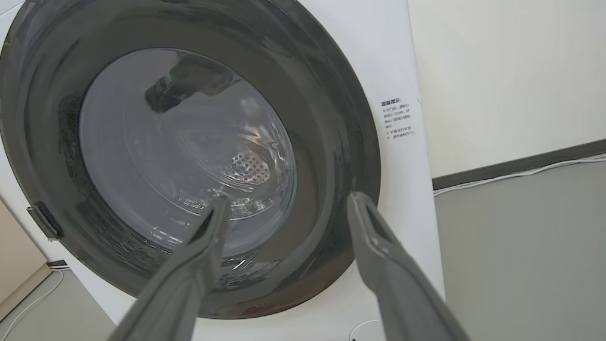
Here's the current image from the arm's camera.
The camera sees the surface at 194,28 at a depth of 10.8 in.
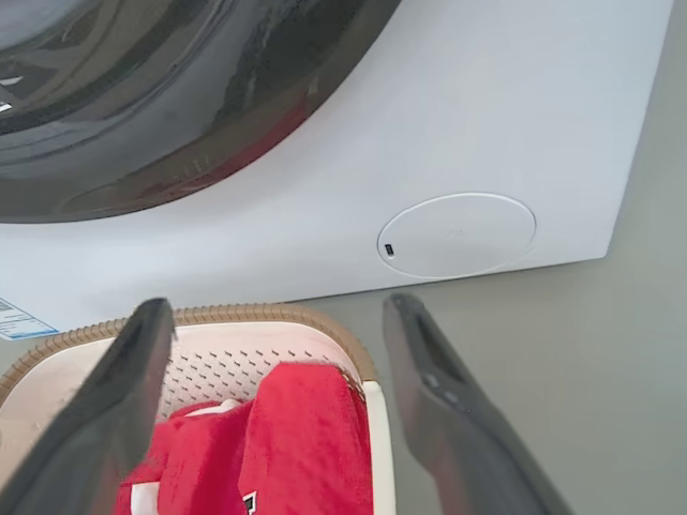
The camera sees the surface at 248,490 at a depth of 12.8 in.
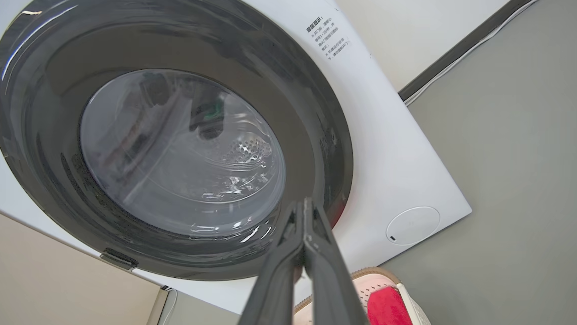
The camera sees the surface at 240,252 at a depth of 18.2 in.
